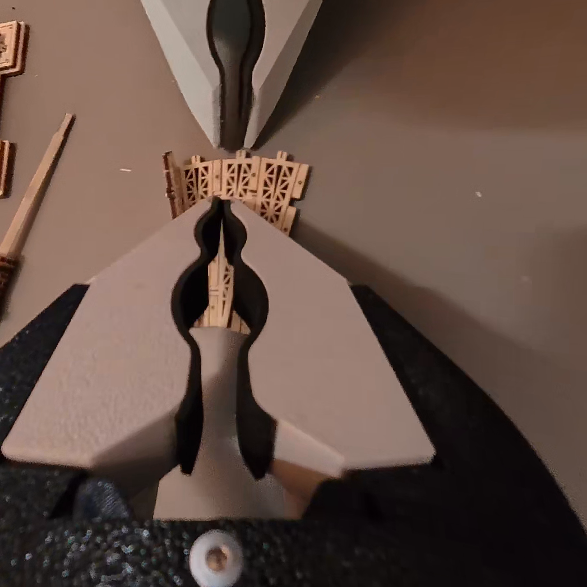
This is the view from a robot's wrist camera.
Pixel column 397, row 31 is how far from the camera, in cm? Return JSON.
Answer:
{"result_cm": 15.2}
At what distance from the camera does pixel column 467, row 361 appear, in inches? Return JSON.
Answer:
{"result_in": 5.5}
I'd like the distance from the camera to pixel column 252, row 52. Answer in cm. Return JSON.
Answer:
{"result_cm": 13.2}
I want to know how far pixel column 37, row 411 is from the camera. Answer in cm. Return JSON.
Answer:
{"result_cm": 6.7}
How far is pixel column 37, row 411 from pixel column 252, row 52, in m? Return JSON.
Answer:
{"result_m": 0.117}
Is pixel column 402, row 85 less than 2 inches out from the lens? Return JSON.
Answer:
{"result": false}
